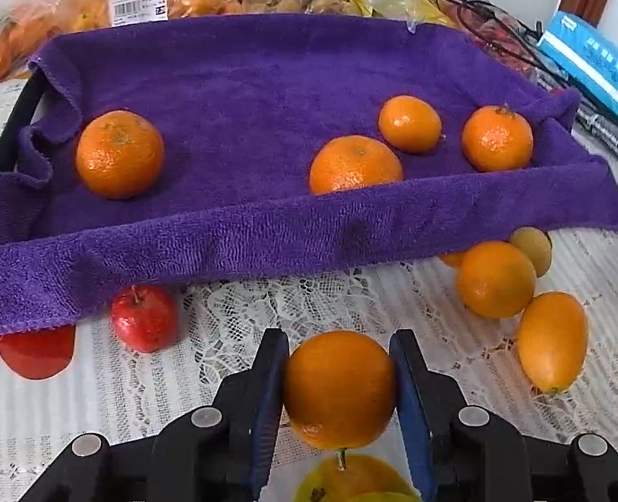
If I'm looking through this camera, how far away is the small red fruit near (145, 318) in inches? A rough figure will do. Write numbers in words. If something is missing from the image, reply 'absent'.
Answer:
Five inches.
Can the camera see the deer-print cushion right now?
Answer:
No.
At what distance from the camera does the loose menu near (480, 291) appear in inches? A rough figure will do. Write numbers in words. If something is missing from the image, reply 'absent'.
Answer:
absent
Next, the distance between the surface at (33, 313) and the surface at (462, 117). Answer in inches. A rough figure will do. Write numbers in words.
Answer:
Eleven inches.
